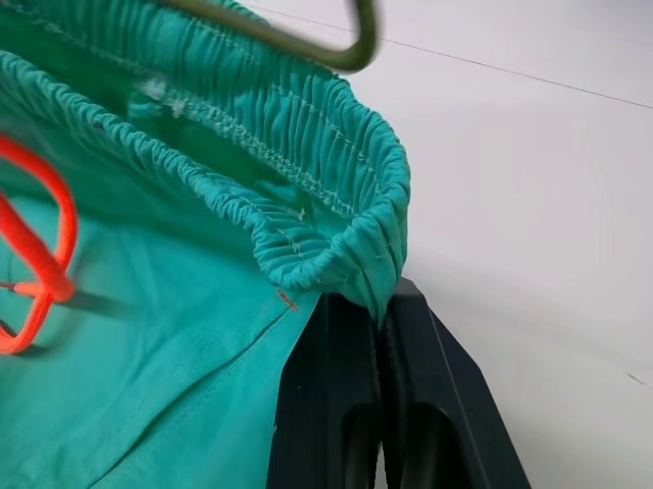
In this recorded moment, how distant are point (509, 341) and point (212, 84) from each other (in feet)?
0.47

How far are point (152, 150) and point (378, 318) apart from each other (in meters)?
0.06

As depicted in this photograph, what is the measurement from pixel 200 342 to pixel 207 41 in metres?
0.10

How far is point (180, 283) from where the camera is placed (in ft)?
0.50

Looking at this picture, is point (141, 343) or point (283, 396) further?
point (141, 343)

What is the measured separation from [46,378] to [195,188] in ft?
0.38

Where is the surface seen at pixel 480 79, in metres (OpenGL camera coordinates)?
(0.103, 0.109, -0.262)

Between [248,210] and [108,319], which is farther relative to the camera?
[108,319]

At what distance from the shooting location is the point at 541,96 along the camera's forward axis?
10.07 inches

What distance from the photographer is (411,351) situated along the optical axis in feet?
0.21

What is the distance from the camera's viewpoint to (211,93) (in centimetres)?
9.4

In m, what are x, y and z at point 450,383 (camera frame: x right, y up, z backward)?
(0.020, -0.022, -0.063)

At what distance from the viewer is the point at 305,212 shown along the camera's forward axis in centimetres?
9.5

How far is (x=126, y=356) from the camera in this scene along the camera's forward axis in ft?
0.48

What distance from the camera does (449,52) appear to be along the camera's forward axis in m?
0.28

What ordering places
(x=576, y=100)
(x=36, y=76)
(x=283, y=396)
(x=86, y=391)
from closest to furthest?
(x=283, y=396)
(x=36, y=76)
(x=86, y=391)
(x=576, y=100)

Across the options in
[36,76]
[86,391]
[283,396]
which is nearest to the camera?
[283,396]

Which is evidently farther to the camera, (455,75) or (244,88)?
(455,75)

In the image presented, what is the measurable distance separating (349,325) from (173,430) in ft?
0.31

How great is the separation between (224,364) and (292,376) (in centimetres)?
7.9

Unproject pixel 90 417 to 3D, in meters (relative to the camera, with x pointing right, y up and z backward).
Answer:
(-0.081, -0.060, -0.138)

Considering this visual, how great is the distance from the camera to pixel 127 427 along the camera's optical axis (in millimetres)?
133

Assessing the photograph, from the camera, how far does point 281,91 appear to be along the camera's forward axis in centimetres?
8.6
